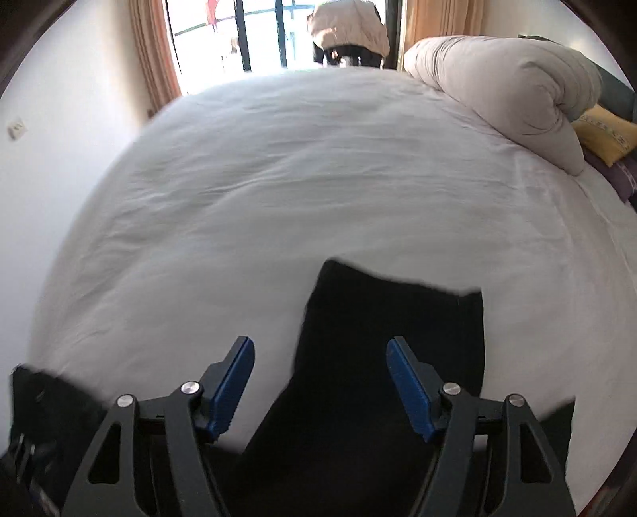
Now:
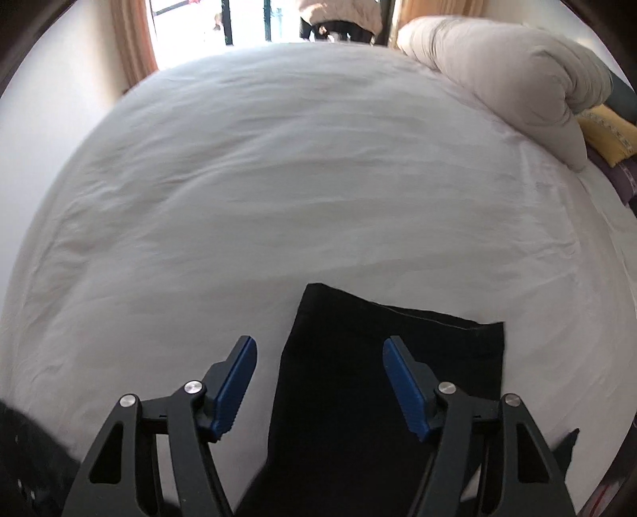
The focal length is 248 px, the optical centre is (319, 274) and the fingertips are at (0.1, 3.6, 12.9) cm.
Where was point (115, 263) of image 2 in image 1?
[168, 250]
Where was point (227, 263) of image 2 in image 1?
[263, 249]
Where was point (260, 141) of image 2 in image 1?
[286, 162]
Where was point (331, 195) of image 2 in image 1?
[343, 201]
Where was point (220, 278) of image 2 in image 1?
[257, 260]
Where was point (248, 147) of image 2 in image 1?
[276, 166]
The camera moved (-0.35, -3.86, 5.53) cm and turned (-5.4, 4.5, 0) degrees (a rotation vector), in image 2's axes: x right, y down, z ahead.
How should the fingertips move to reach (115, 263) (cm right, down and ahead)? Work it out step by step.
Match in image 1: (168, 250)
Lens distortion: noticeable, but triangulation still works here
Without the rotation = (168, 250) rotated by (5.4, -4.5, 0) degrees = (137, 224)
Shift in y = 224 − 263 = -39 px
Pixels from centre = 224 − 274 = -50 px
Depth = (focal length × move down − pixels from centre × move ahead) / shift = (248 × (-3.86) − (-50) × 5.53) / (-39) = (-957.28 − (-276.5)) / (-39) = -680.78 / (-39) = 17.5 cm
Right of the camera ≈ -19.3 cm
Down from the camera ≈ -1.1 cm
From the fingertips = (right, down, depth) − fingertips = (-19.3, -1.1, 17.5) − (0.1, 3.6, 12.9) = (-19.4, -4.7, 4.6) cm
Between the fingers? no
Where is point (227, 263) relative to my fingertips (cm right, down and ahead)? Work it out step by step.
Match in image 1: (263, 249)
Lens distortion: small
Without the rotation = (263, 249) rotated by (5.4, -4.5, 0) degrees = (241, 224)
Shift in y = 224 − 263 = -39 px
Pixels from centre = 224 − 274 = -50 px
Depth = (focal length × move down − pixels from centre × move ahead) / shift = (248 × (-3.86) − (-50) × 5.53) / (-39) = (-957.28 − (-276.5)) / (-39) = -680.78 / (-39) = 17.5 cm
Right of the camera ≈ -6.8 cm
Down from the camera ≈ -0.8 cm
From the fingertips = (right, down, depth) − fingertips = (-6.8, -0.8, 17.5) − (0.1, 3.6, 12.9) = (-6.9, -4.4, 4.6) cm
Between the fingers? no
